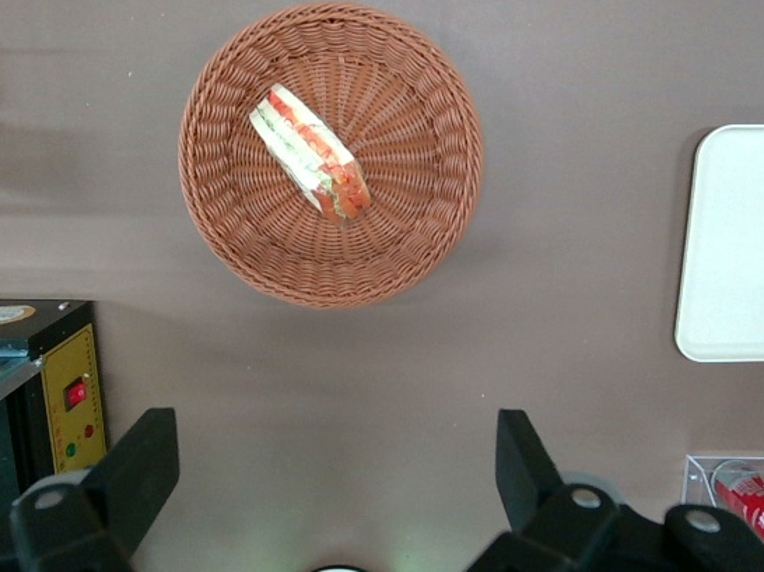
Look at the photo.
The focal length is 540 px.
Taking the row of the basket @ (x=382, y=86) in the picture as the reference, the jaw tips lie below it.
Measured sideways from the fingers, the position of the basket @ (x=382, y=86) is 0.016 m right.
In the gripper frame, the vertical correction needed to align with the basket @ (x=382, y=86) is 0.145 m up.
